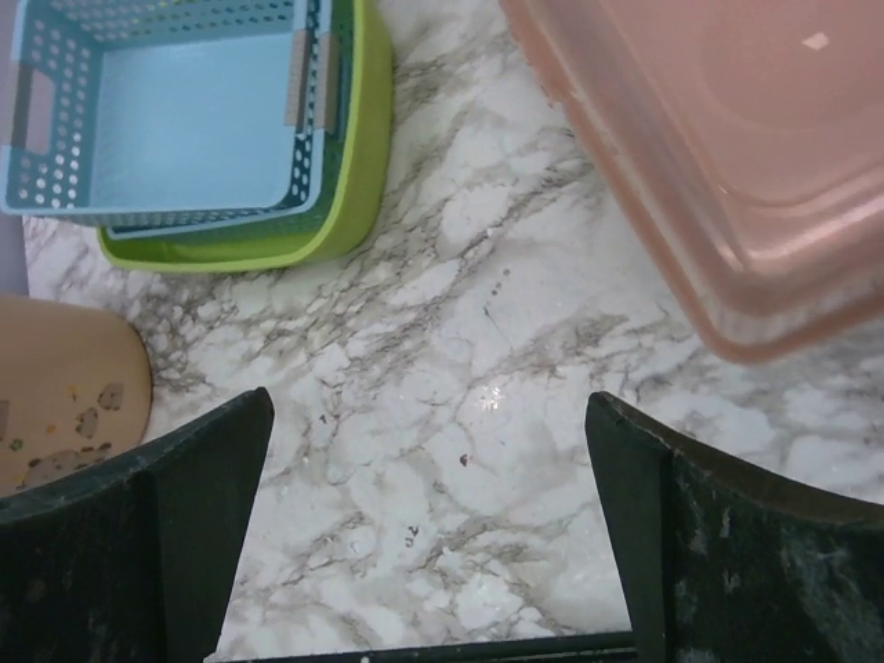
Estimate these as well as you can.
how far left-right is the grey strip at column 329, row 49 relative to the hand
Answer in mm.
left: 85
Determine the axial distance between the fingertips and the grey strip at column 329, row 49. Answer in mm.
368
